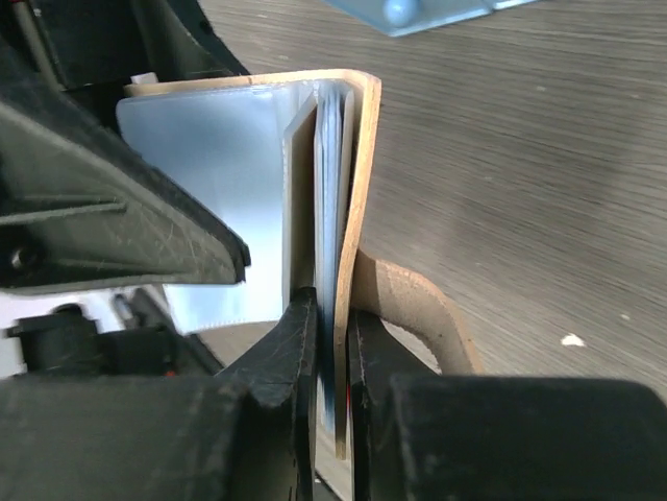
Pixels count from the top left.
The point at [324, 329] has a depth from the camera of 109mm.
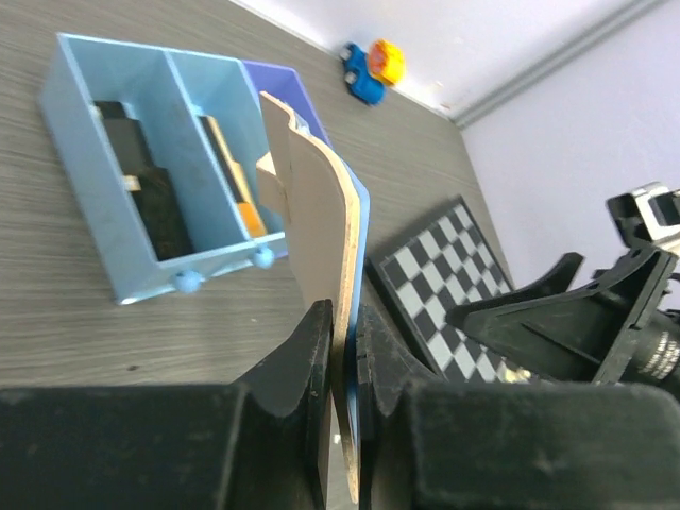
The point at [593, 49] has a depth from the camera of 799mm.
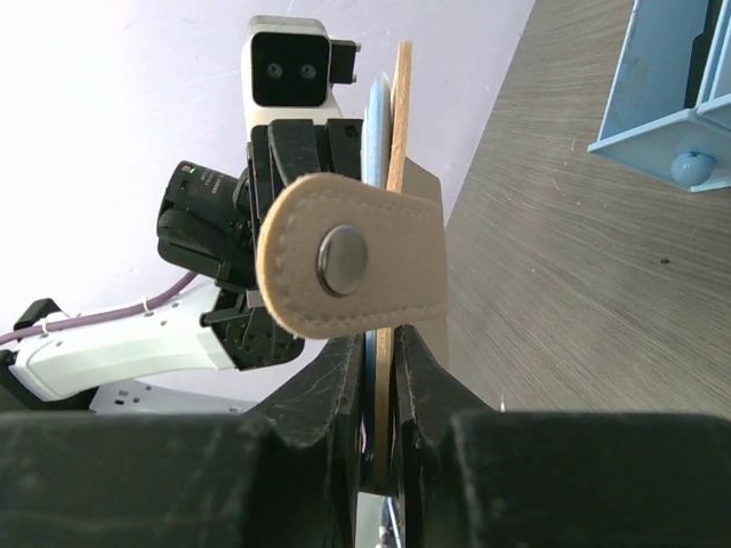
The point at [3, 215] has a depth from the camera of 701mm.
